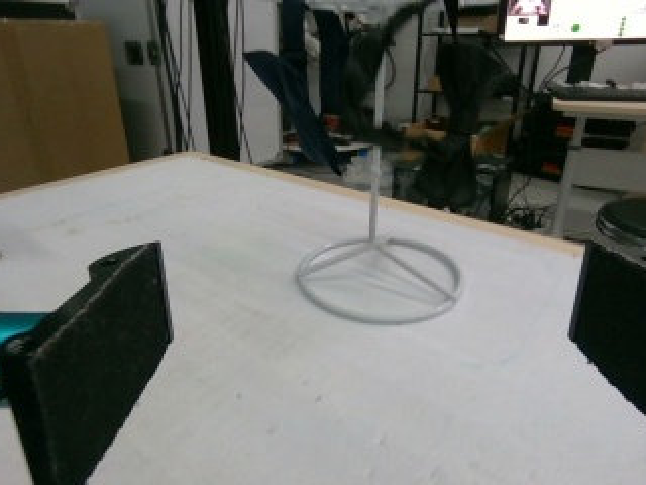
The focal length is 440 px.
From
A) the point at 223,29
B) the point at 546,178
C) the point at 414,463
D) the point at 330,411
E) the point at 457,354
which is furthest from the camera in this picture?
the point at 546,178

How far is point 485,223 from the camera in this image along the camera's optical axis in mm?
490

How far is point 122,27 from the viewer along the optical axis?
205.7 cm

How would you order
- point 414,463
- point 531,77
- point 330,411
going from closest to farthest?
point 414,463 < point 330,411 < point 531,77

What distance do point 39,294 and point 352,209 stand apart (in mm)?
317

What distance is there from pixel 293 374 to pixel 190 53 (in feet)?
4.834

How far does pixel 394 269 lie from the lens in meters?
0.378

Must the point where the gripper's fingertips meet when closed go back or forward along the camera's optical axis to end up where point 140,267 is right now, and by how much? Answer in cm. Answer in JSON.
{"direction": "back", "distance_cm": 3.2}

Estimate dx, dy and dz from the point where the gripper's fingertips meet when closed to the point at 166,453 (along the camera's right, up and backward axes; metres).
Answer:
(-0.085, -0.097, -0.102)

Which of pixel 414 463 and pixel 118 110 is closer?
pixel 414 463

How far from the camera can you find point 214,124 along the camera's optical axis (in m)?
1.456

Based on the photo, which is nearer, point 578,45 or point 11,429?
point 11,429

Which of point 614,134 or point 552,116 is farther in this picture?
point 552,116

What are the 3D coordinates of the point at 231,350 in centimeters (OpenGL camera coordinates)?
(-5.9, -7.0, -28.4)

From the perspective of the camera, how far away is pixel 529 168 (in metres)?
2.681

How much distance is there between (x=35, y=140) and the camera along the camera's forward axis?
68.05 inches

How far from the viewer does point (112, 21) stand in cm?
207.3

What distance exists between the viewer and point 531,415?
23.4 centimetres

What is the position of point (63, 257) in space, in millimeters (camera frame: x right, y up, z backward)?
(-240, -14, -403)

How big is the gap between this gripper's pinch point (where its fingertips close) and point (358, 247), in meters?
0.286

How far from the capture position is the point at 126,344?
7.5 centimetres

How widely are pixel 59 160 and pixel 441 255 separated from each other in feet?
6.216

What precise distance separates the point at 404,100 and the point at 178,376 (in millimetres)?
3306

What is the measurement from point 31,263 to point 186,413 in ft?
0.840

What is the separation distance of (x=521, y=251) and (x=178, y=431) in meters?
0.328

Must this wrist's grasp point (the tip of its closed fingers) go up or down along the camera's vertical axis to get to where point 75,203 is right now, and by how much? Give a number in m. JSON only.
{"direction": "up", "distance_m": 0.055}

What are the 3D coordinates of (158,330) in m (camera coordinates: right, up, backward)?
(-0.032, -0.017, -0.086)
